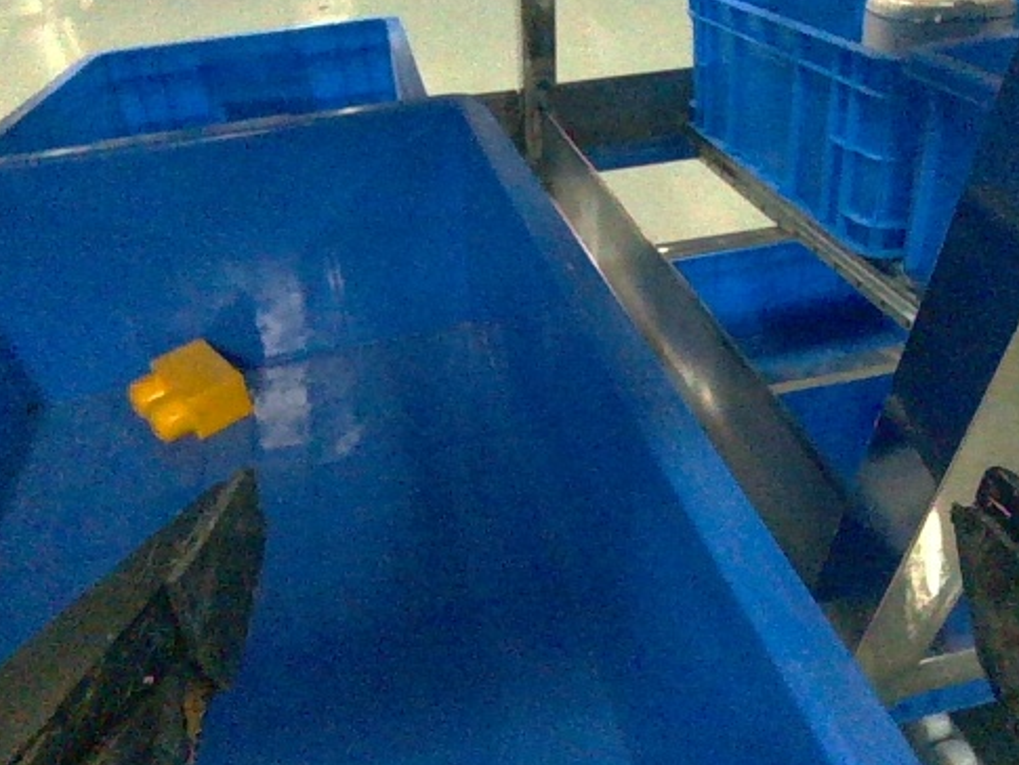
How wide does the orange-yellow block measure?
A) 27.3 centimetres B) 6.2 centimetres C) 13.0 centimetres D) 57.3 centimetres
B) 6.2 centimetres
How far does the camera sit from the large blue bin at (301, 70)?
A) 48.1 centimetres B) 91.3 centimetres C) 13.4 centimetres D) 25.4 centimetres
B) 91.3 centimetres
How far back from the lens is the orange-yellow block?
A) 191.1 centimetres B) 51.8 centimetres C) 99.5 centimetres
B) 51.8 centimetres
